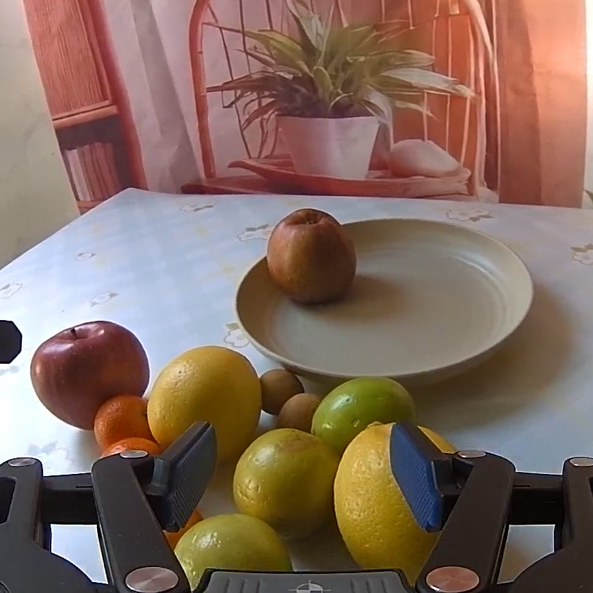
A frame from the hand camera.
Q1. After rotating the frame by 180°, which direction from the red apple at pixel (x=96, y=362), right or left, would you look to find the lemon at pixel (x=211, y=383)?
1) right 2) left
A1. 2

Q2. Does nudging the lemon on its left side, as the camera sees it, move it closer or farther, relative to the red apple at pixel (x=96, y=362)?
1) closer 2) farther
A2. 2

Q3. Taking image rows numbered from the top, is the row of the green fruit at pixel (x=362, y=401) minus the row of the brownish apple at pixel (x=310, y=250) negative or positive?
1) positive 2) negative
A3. 1

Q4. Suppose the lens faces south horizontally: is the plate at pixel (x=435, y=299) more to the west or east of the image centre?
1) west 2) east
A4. 1

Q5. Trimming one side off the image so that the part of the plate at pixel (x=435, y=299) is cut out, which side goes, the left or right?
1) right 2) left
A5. 1

